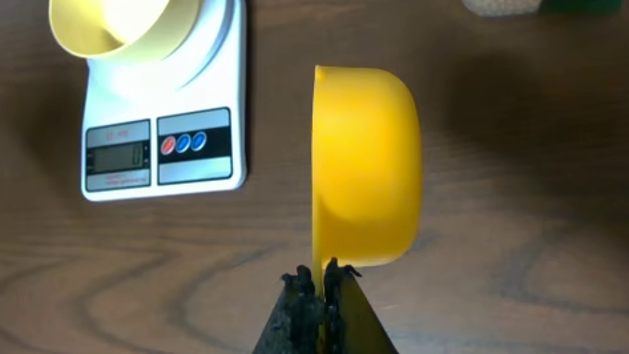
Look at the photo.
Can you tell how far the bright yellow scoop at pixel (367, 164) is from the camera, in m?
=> 0.100 m.
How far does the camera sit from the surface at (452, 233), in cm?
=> 28.0 cm.
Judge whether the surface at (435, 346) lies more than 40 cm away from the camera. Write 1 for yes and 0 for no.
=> 0
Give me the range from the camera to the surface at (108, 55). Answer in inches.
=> 11.5 in.
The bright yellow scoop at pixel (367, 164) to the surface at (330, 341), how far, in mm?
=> 44 mm.
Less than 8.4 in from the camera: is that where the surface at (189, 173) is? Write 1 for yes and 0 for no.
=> 0
